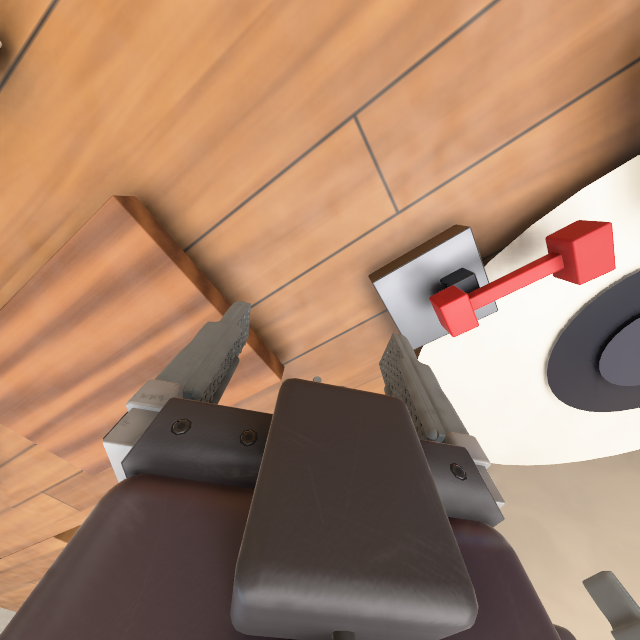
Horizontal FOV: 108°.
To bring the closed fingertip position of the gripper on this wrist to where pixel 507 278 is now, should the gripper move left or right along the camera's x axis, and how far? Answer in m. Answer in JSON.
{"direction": "right", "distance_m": 0.157}

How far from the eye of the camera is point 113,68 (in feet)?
0.614

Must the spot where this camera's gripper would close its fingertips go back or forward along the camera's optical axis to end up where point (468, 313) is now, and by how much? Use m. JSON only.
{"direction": "forward", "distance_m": 0.037}

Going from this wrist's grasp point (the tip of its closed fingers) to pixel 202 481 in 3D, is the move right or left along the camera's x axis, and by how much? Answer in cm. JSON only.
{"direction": "left", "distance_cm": 2.7}

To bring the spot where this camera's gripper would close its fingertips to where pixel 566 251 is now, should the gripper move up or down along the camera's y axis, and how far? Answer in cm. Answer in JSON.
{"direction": "up", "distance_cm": 6.2}

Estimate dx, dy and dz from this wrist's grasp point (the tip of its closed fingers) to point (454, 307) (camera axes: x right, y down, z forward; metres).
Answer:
(0.114, -0.021, 0.035)

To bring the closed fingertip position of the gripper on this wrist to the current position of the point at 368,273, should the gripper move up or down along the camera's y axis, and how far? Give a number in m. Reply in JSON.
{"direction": "up", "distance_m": 0.063}

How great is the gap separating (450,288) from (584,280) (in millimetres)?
91

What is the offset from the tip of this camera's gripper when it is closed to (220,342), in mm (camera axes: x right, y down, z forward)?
(-46, 0, -50)

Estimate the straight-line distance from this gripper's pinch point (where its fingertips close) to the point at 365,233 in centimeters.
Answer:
13.8

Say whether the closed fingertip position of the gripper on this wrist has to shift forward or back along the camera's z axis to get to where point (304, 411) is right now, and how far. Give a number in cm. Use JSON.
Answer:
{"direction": "back", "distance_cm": 11.1}

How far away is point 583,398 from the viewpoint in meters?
0.294

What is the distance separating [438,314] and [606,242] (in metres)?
0.118

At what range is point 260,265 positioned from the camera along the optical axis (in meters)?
0.257

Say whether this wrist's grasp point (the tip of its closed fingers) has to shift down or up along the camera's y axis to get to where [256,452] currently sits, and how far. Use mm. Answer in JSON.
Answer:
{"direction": "down", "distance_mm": 24}

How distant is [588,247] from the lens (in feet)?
0.545

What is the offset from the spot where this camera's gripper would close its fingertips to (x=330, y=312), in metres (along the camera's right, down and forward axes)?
(0.013, -0.020, 0.123)

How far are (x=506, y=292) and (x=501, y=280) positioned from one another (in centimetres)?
1.1

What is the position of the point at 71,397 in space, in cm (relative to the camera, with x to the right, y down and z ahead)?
(-33.0, 10.3, 30.5)

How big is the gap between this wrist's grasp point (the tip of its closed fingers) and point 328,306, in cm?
12.3
